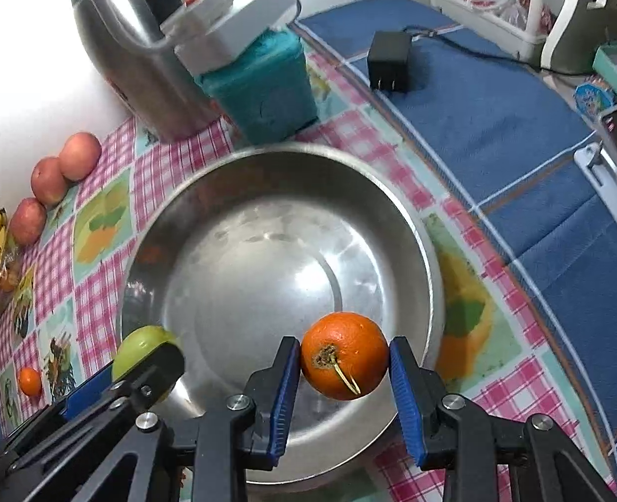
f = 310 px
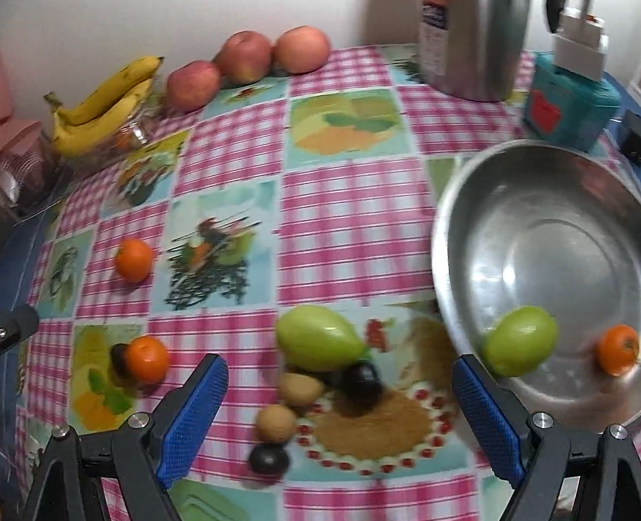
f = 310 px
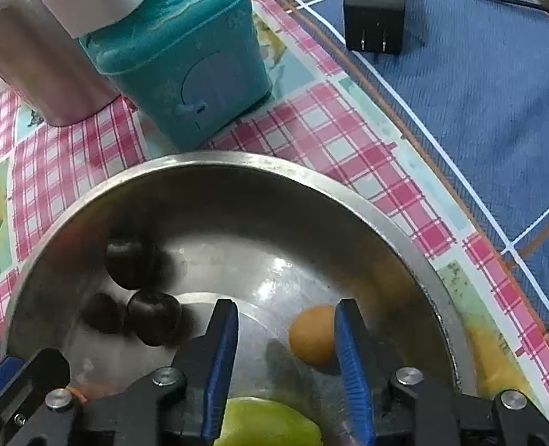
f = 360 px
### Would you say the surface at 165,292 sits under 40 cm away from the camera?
yep

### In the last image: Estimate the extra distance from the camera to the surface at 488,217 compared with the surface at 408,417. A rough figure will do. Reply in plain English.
9 cm, approximately.

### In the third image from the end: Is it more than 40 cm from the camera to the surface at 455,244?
nope

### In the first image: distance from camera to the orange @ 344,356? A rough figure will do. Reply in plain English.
It's 10 cm away.

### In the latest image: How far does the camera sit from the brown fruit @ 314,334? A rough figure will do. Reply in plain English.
Maybe 14 cm.

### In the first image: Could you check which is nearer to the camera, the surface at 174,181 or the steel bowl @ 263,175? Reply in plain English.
The steel bowl @ 263,175, I think.

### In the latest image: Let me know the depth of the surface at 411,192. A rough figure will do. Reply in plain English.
Around 17 cm.

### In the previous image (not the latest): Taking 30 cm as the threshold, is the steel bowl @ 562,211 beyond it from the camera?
nope

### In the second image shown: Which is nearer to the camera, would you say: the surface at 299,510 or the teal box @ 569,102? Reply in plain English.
The surface at 299,510.

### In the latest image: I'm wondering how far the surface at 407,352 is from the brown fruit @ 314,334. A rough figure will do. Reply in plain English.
4 cm or so.

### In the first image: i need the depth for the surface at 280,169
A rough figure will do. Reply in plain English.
Approximately 22 cm.

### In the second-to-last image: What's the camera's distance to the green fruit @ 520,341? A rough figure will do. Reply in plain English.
Depth: 14 cm.

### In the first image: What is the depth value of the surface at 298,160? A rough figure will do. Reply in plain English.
The surface at 298,160 sits about 21 cm away.

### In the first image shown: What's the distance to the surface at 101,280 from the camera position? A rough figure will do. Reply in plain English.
Around 27 cm.

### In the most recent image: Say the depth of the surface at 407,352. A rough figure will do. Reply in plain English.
13 cm or so.

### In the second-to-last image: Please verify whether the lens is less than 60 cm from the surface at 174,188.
yep

